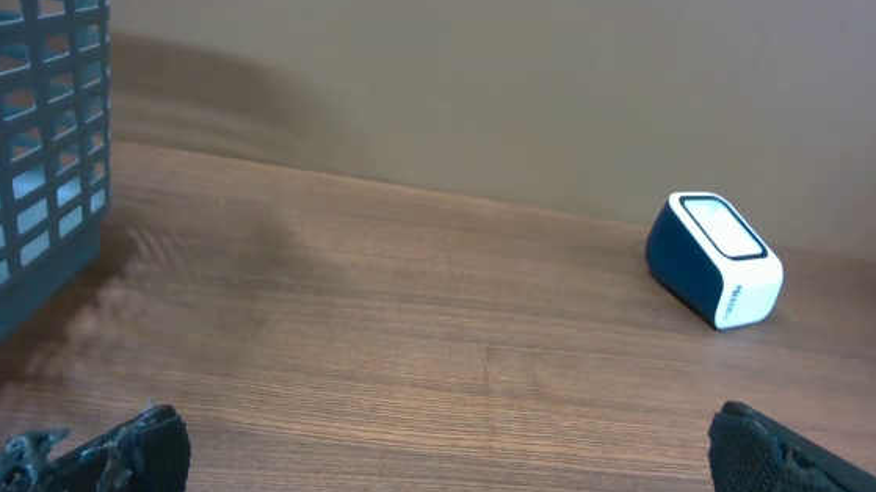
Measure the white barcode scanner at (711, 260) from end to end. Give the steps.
Physical size ≈ 14.0 cm
Opposite edges: (662, 210), (767, 316)
Size in the image = √((767 - 662)² + (316 - 210)²) = 149 px
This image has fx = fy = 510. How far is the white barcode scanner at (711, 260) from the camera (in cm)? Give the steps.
Depth = focal length · physical size / size in the image = 510 · 14.0 / 149 = 47.9 cm
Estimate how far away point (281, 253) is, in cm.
43.4
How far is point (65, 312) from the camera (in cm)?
32.5
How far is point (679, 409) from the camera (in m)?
0.364
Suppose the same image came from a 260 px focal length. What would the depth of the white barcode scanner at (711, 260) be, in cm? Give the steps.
Depth = focal length · physical size / size in the image = 260 · 14.0 / 149 = 24.4 cm
